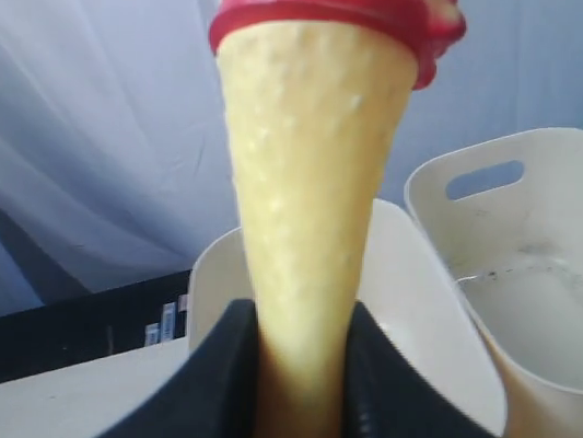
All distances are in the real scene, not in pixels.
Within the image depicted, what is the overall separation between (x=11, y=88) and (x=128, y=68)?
13.2 cm

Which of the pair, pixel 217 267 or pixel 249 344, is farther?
pixel 217 267

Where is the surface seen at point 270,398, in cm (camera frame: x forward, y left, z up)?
(7.9, 0.3, -2.6)

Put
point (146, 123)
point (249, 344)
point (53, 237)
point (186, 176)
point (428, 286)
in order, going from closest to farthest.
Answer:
point (249, 344) < point (428, 286) < point (146, 123) < point (186, 176) < point (53, 237)

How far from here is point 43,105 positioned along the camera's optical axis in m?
0.575

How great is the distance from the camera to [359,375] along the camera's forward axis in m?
0.083

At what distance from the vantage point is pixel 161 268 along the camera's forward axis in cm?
91.0

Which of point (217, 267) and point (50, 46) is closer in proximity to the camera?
point (217, 267)

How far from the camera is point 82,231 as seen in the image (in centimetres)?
77.6

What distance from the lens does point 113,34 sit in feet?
1.671

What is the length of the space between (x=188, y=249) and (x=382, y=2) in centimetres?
68.6

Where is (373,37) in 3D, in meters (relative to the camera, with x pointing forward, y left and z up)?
(0.083, -0.013, 0.028)

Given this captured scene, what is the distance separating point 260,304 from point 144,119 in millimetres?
521

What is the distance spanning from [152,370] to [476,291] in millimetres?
332

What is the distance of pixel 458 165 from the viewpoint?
0.474 metres

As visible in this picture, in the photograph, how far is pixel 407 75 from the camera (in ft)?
0.292

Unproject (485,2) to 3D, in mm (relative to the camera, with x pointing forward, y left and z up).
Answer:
(512, -186, 207)

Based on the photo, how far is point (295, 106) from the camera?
0.278 feet

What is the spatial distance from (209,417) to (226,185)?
1.941ft

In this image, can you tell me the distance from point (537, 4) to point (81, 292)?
0.780m

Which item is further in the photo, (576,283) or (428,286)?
(576,283)

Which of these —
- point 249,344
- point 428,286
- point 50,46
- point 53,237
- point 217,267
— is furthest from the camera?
point 53,237

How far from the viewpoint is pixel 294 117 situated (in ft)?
0.279
